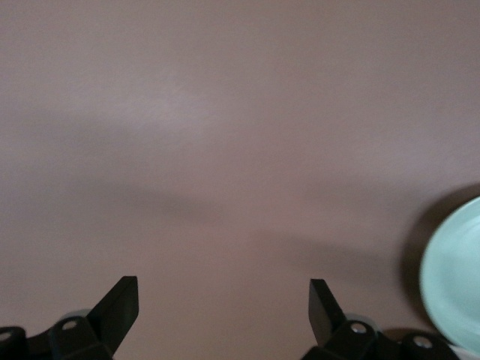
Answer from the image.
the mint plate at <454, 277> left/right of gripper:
right
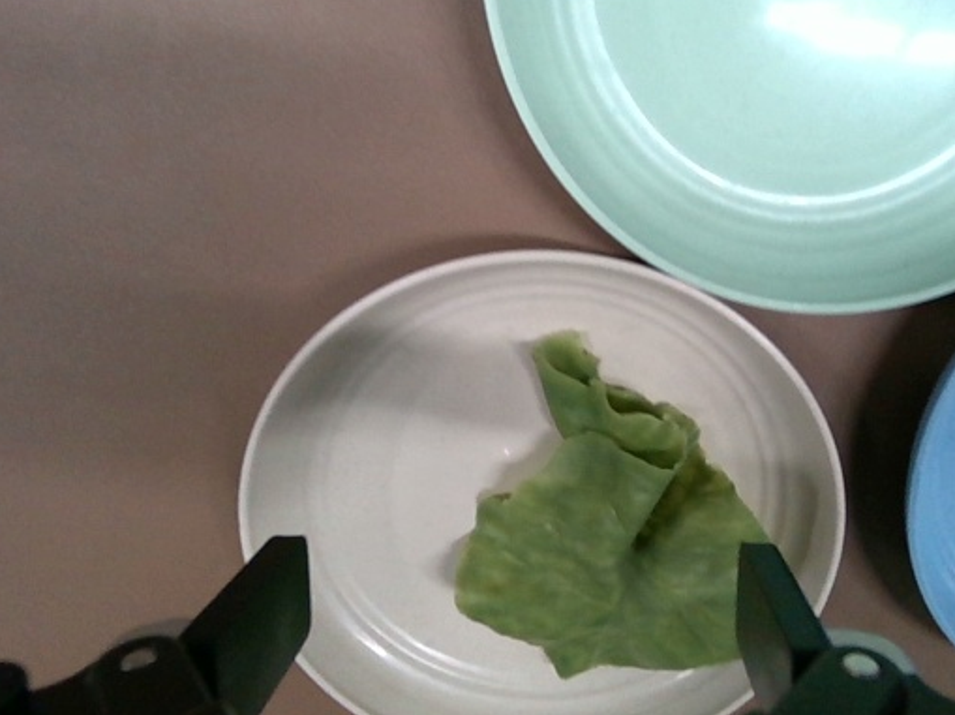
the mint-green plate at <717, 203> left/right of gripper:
right
